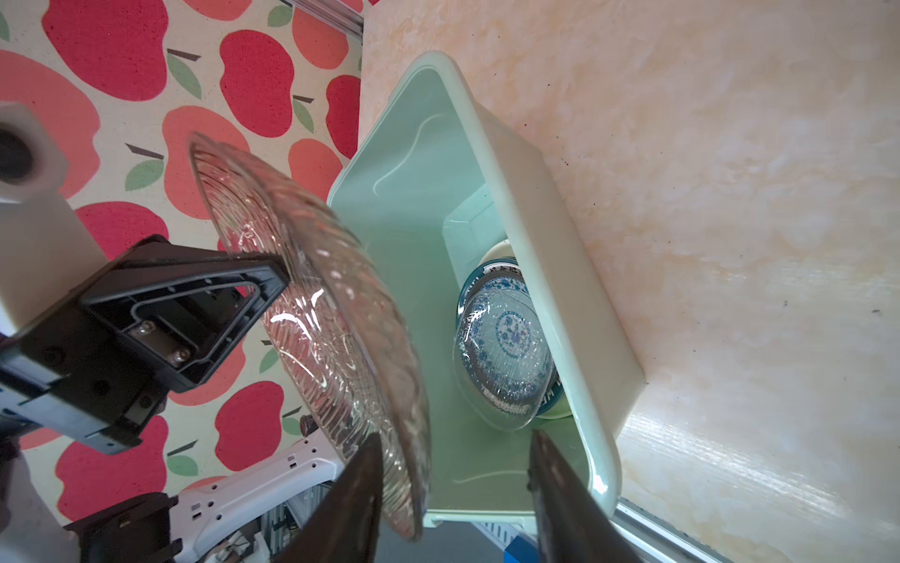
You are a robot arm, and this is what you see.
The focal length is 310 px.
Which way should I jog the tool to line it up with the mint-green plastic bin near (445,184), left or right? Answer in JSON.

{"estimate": "left"}

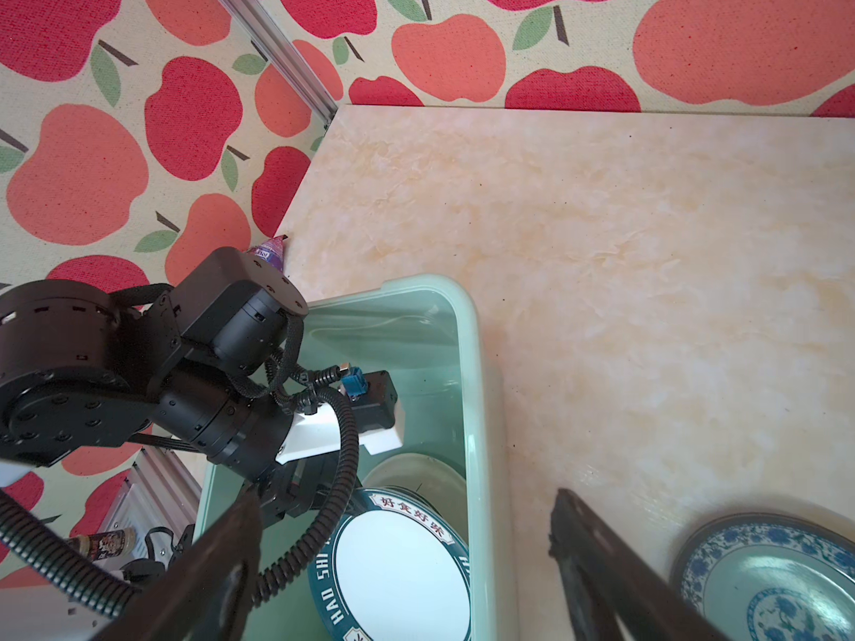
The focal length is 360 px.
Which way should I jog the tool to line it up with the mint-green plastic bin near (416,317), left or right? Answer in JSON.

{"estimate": "right"}

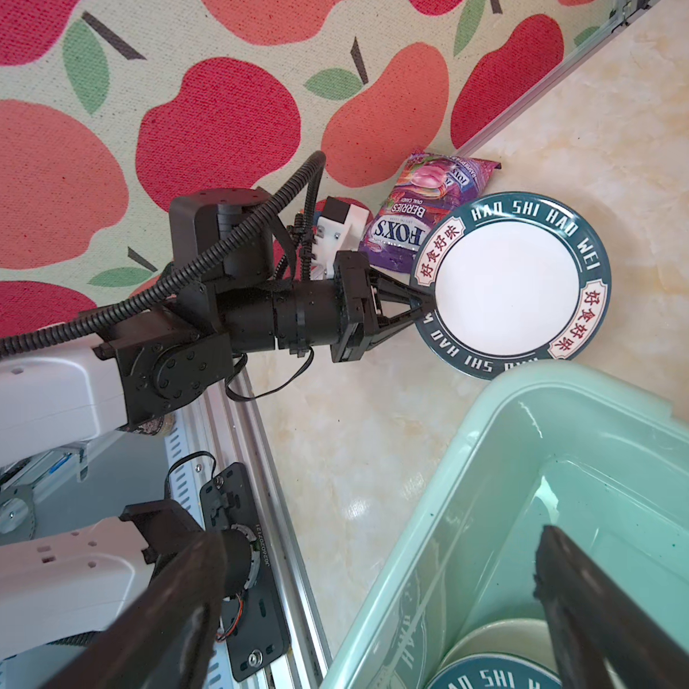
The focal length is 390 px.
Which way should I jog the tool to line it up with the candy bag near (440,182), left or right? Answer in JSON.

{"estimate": "right"}

